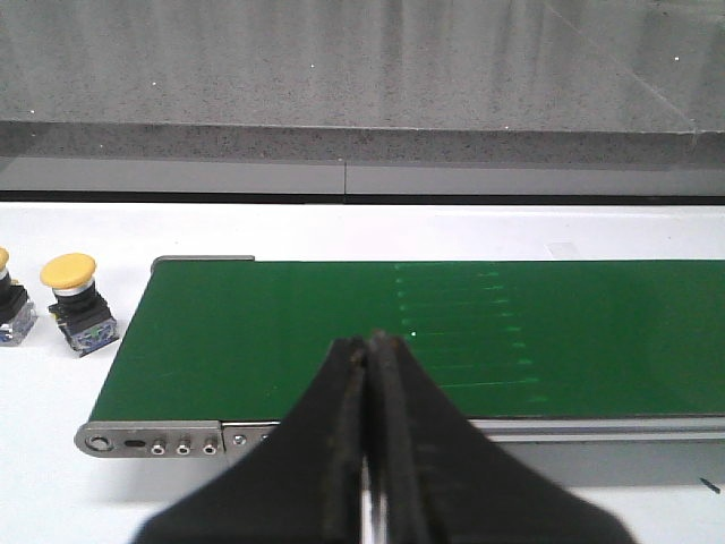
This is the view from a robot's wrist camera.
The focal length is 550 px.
How much deeper does point (705, 200) sit in the image than point (705, 334) in millimetres?
Answer: 275 millimeters
How far is point (705, 200) located from point (279, 258) in millimetres?
Answer: 501 millimeters
I want to know how far point (218, 453) is from the camera. In millimetres, please.
Answer: 323 millimeters
Estimate how far from the lens point (250, 142) is. In millimetres, please.
Answer: 590 millimeters
Between point (633, 509) and point (279, 258), which is nearer the lens?
Answer: point (633, 509)
Give me the range from the camera to point (298, 104). In millimetres, please.
Answer: 625 millimeters
